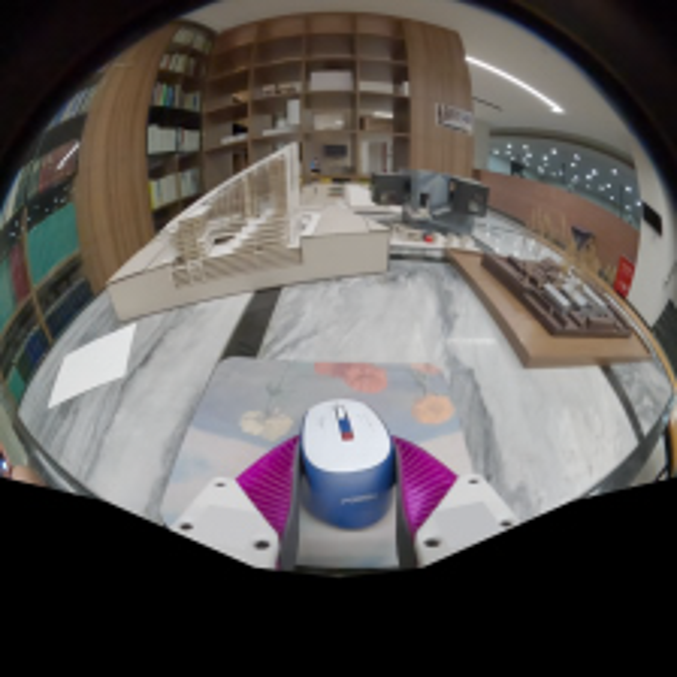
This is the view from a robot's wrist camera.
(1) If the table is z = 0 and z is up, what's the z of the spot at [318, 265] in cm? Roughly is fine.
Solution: 3
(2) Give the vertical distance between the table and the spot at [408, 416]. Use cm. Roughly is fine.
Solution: 0
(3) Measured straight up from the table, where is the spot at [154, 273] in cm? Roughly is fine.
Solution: 7
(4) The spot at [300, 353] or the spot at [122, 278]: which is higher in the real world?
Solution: spot at [122, 278]
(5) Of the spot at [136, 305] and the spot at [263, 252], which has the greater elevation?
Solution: spot at [263, 252]
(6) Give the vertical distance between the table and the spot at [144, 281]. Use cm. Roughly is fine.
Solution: 6
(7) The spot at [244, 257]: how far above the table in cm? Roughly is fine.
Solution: 6
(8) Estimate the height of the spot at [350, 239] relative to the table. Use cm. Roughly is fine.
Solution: 7
